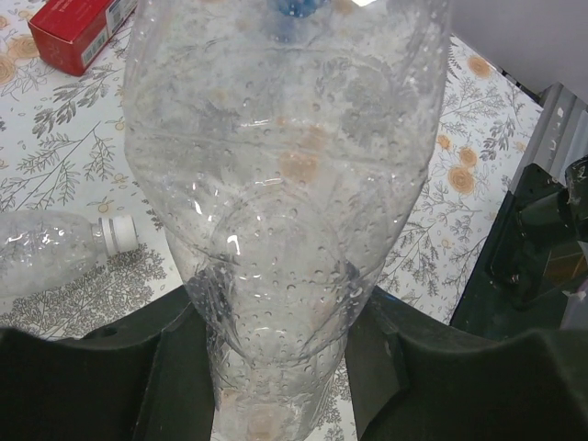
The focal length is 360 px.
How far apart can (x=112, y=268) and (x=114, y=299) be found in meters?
0.027

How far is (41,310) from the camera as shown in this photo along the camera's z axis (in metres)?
0.288

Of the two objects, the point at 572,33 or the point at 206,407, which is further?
the point at 572,33

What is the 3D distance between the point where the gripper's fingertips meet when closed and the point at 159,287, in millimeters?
206

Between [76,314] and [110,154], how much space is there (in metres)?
0.150

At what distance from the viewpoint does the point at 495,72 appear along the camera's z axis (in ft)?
1.829

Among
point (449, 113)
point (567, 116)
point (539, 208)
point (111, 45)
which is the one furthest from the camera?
point (567, 116)

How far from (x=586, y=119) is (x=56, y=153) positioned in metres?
0.753

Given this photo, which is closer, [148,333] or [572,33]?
[148,333]

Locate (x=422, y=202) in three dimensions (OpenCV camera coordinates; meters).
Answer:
(0.162, -0.026, 0.431)

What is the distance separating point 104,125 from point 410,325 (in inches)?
14.28

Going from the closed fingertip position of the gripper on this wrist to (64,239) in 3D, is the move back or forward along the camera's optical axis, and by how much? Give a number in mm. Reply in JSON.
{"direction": "forward", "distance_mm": 116}

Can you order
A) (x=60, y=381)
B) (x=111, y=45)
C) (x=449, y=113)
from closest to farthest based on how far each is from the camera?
(x=60, y=381), (x=111, y=45), (x=449, y=113)

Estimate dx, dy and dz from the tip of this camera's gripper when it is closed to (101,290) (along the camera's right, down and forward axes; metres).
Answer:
(-0.157, 0.039, 0.156)

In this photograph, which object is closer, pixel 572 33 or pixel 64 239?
pixel 64 239

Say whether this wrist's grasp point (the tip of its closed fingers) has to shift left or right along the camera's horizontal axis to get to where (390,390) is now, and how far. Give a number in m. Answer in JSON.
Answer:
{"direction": "right", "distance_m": 0.021}

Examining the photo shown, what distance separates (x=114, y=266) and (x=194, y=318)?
0.842ft

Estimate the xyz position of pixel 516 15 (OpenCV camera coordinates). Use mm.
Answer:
(350, -318, 542)

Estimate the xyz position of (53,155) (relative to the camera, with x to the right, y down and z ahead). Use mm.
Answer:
(-216, -63, 330)

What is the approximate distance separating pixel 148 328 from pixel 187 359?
0.014 metres

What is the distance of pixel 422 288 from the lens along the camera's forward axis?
1.289 ft

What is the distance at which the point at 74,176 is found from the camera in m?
0.329

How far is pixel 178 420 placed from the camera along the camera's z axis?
0.261 ft

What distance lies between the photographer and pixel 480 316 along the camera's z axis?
0.402m

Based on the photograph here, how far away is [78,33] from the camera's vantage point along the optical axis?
0.327m

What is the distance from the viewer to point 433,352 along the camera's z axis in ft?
0.169

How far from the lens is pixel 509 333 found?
404 millimetres
